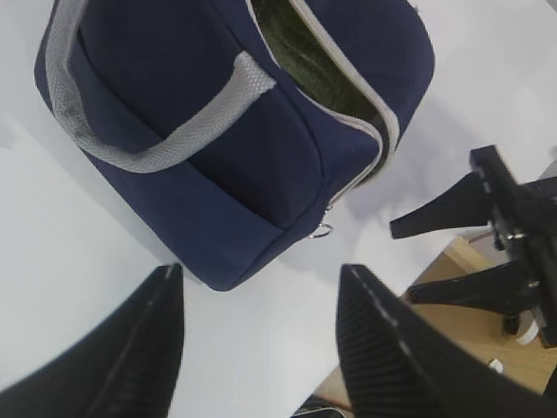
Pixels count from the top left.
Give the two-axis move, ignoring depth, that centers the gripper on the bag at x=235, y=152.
left by 1.2 centimeters and up by 0.1 centimeters
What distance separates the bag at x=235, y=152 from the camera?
roughly 23.0 centimeters
